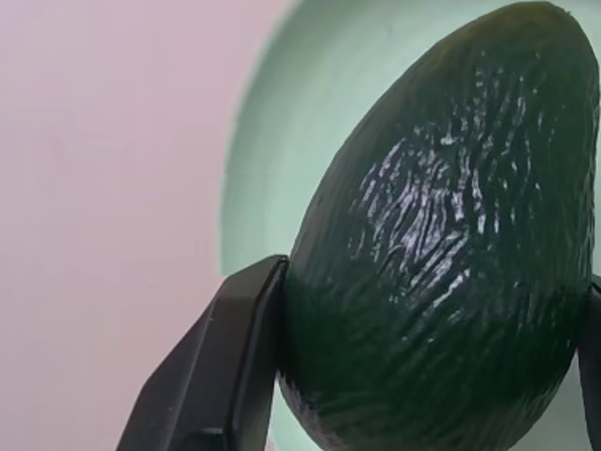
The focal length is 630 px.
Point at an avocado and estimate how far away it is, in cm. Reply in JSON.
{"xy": [437, 282], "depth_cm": 9.2}
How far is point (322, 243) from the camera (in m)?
0.103
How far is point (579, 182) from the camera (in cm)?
10.1
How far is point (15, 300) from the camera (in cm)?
39.2
